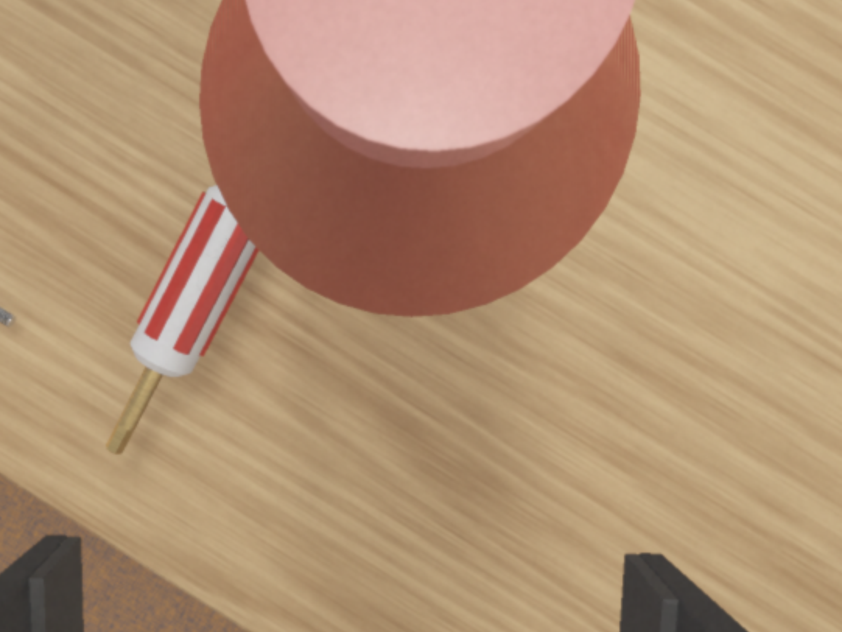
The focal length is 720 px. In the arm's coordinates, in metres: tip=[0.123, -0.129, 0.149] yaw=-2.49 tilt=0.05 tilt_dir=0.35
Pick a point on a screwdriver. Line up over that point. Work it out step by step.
Screwdriver: pixel (185, 304)
Where the gripper would land: (370, 420)
Offset right in the picture ≈ -0.058 m
Offset up in the picture ≈ 0.041 m
Picture right, in the arm's axes = (cos(yaw), sin(yaw)) = (cos(-2.49), sin(-2.49)) = (-0.795, -0.606)
Picture up, in the arm's axes = (-sin(yaw), cos(yaw)) = (0.606, -0.795)
Move = offset right × picture right + offset up × picture up = -0.058 × (-0.795, -0.606) + 0.041 × (0.606, -0.795) = (0.071, 0.003) m
Goal = tip + move = (0.123, -0.129) + (0.071, 0.003) = (0.194, -0.126) m
Distance to move = √(0.071² + 0.003²) = 0.071 m
Lined up before the move (within 0.02 m)? 0.071 ≥ 0.02, so no
